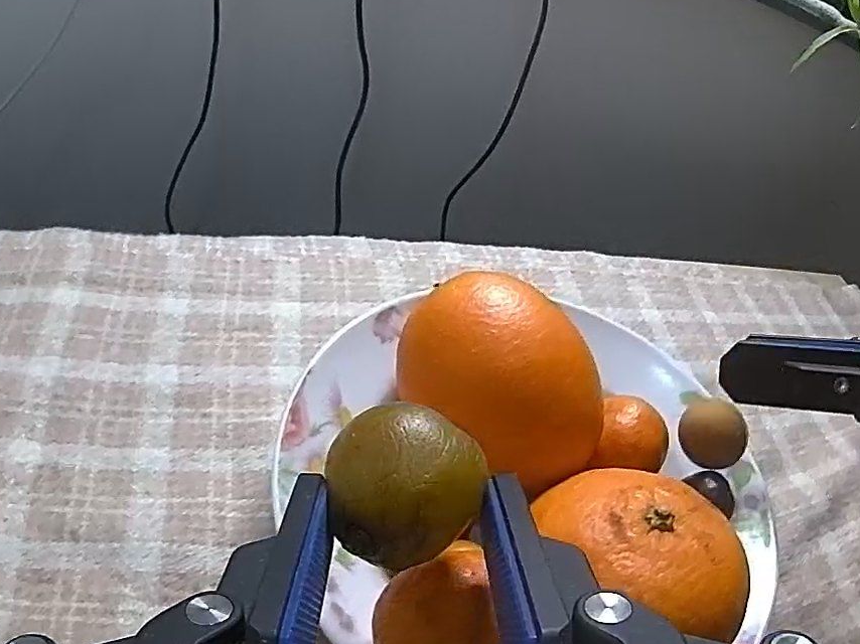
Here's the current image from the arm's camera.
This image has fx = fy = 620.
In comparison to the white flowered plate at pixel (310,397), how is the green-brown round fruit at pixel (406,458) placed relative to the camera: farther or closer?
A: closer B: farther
A

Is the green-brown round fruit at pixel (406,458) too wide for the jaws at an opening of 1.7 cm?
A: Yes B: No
A

